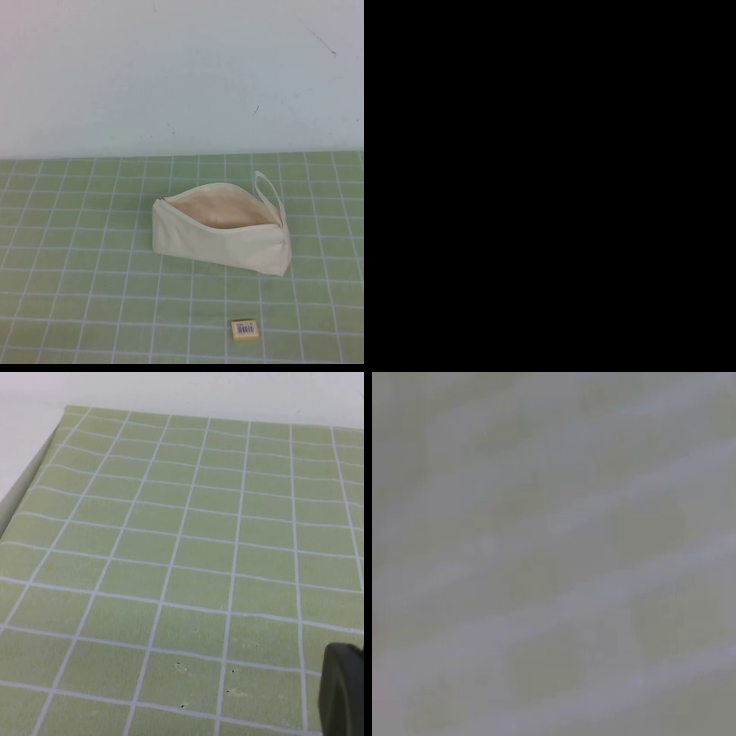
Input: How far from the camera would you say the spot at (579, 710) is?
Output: The camera is separated from the spot at (579, 710) by 354mm.
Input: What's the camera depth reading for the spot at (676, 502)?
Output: The depth of the spot at (676, 502) is 392mm.
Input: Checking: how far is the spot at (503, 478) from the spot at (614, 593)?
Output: The Euclidean distance from the spot at (503, 478) to the spot at (614, 593) measures 85mm.
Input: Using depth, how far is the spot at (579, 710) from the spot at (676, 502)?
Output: The direct distance between the spot at (579, 710) and the spot at (676, 502) works out to 86mm.
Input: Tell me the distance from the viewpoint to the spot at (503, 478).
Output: Seen from the camera, the spot at (503, 478) lies at a depth of 437mm.
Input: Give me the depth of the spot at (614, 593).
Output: The spot at (614, 593) appears at a camera distance of 378mm.
